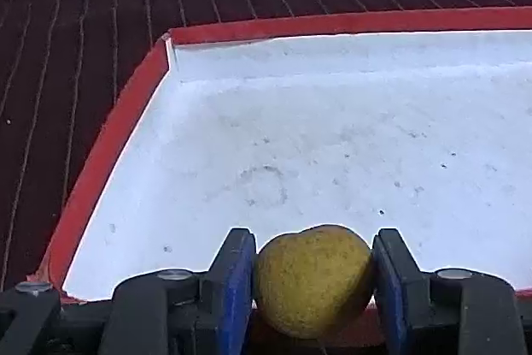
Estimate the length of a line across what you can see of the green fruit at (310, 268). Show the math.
Actual span ≈ 2.4 cm
Edges: (302, 230), (326, 335)
Span in pixels = √((326 - 302)² + (335 - 230)²) = 108 px
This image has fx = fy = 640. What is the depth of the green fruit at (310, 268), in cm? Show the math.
Distance = focal length × actual span / span in pixels = 640 × 2.4 / 108 = 14.2 cm
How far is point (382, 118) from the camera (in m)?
0.316
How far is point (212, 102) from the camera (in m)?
0.339
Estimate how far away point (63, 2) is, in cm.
48.4
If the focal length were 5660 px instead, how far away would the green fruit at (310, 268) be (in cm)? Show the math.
Distance = focal length × actual span / span in pixels = 5660 × 2.4 / 108 = 125.8 cm
